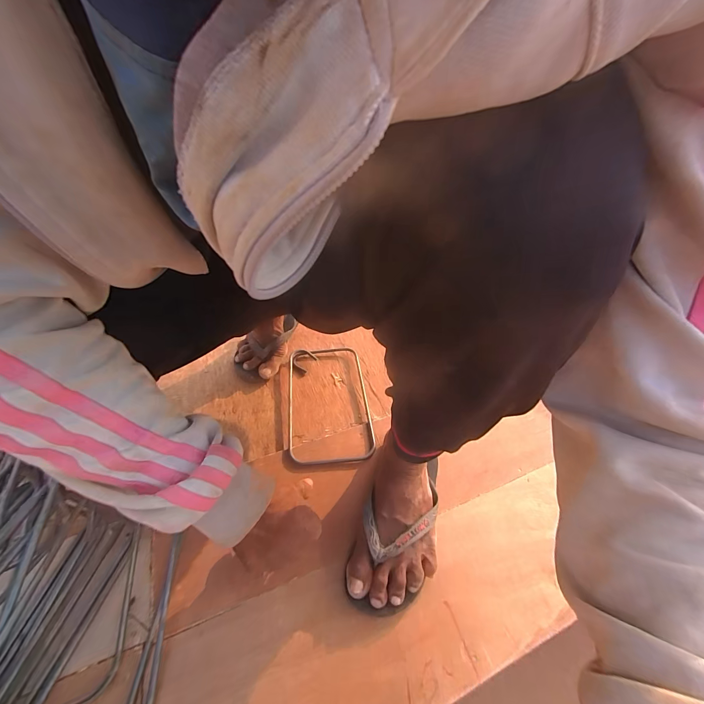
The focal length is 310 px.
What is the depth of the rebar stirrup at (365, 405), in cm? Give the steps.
Endpoints: (333, 347), (332, 465)
True size ≈ 22.2 cm
Apparent size = √((333 - 332)² + (465 - 347)²) = 118 px
Depth = focal length · true size / apparent size = 310 · 22.2 / 118 = 58.3 cm
